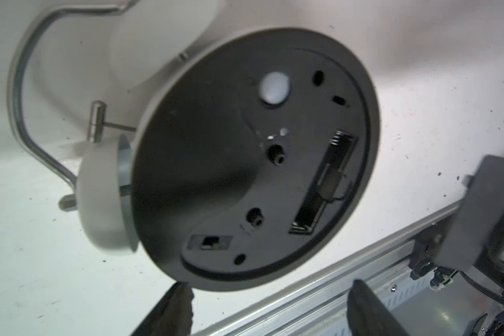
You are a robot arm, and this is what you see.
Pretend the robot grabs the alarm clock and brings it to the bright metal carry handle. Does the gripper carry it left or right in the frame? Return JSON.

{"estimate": "left"}

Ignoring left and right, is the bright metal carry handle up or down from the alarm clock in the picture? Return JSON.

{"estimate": "up"}

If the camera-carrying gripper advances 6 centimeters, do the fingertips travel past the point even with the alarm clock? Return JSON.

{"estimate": true}

